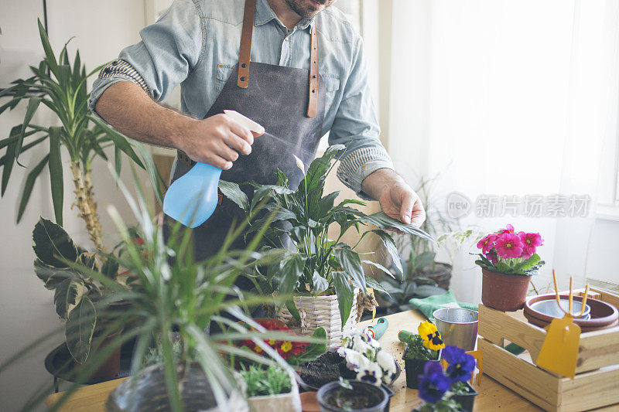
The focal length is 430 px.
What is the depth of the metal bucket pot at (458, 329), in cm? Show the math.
Edge pixels: (434, 321), (478, 321)
Physical size ~ 10.5 cm
Apparent size = 478 - 434 = 44 px
Distance = focal length * physical size / apparent size = 430 * 10.5 / 44 = 102.6 cm
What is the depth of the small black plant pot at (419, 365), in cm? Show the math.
Edge pixels: (439, 351), (407, 387)
Physical size ~ 9.6 cm
Apparent size = sqrt((439 - 407)**2 + (387 - 351)**2) = 48 px
Distance = focal length * physical size / apparent size = 430 * 9.6 / 48 = 86.0 cm
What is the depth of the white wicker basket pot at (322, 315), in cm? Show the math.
Edge pixels: (276, 315), (357, 315)
Physical size ~ 17.8 cm
Apparent size = 357 - 276 = 81 px
Distance = focal length * physical size / apparent size = 430 * 17.8 / 81 = 94.5 cm
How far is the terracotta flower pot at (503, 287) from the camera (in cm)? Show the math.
Edge pixels: (481, 288), (528, 288)
Physical size ~ 10.4 cm
Apparent size = 528 - 481 = 47 px
Distance = focal length * physical size / apparent size = 430 * 10.4 / 47 = 95.1 cm
